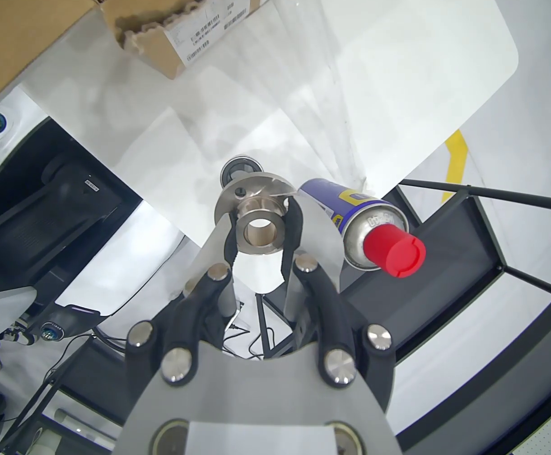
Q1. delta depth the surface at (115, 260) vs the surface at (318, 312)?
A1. It's 493 mm farther away.

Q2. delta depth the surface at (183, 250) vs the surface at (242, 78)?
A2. It's 685 mm farther away.

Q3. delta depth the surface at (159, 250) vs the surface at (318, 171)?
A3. It's 295 mm farther away.

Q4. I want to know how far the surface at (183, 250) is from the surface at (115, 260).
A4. approx 389 mm

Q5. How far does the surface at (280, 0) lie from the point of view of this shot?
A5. Somewhere near 245 mm.

